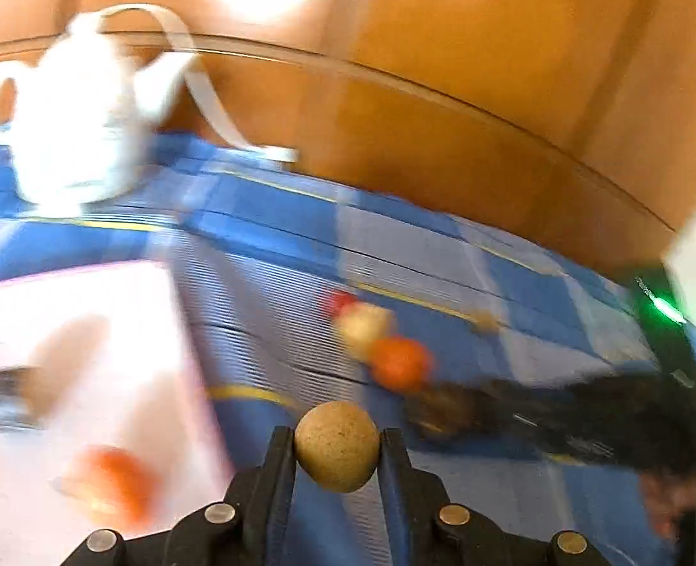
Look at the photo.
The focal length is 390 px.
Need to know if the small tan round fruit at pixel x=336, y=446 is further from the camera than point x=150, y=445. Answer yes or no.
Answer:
No.
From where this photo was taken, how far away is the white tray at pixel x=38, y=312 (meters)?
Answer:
0.216
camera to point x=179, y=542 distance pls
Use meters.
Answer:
0.058
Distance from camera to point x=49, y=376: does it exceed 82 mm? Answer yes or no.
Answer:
Yes.
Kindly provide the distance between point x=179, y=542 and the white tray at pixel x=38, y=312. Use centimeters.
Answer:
24.9
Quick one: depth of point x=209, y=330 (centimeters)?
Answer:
23.8
